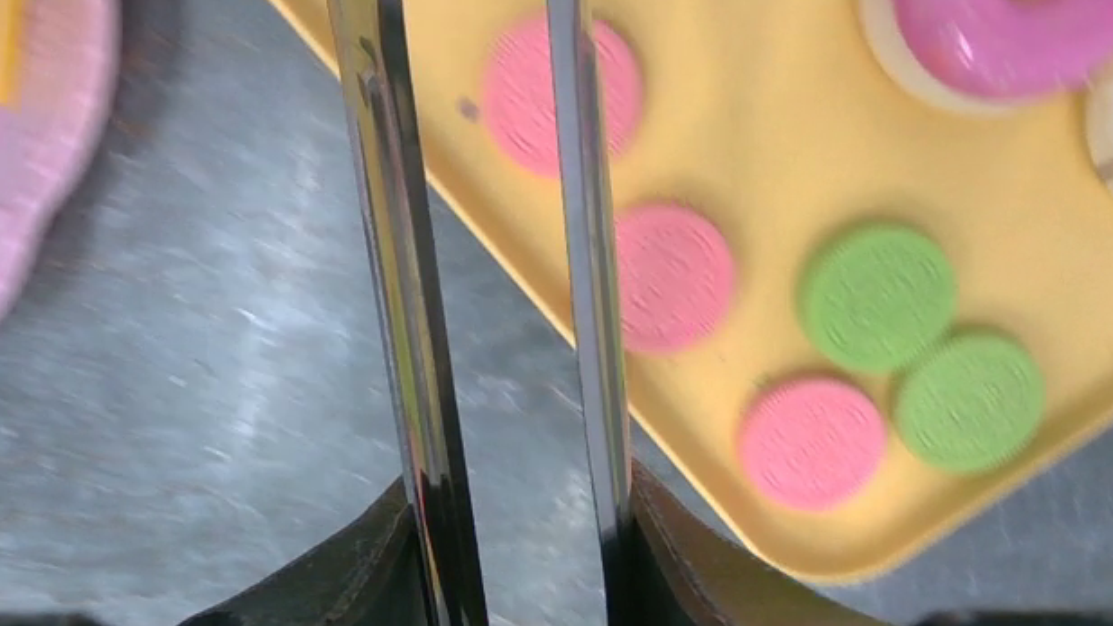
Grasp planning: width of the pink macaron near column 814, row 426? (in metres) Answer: about 0.045 m
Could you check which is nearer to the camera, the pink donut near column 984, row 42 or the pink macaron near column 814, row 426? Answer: the pink donut
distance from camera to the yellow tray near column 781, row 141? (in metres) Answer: about 0.222 m
